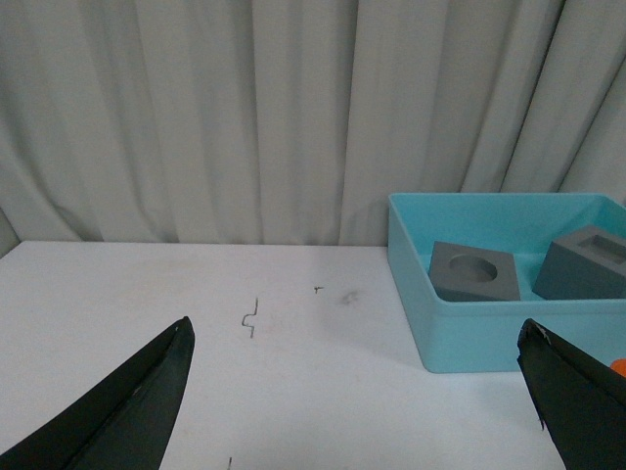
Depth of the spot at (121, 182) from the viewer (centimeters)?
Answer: 55.2
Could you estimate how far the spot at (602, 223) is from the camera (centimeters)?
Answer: 56.1
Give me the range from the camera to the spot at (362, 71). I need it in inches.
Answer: 18.0
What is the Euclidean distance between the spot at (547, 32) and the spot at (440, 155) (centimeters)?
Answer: 18.0
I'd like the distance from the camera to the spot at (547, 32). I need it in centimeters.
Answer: 45.1
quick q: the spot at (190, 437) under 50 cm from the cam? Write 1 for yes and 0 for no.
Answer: 1
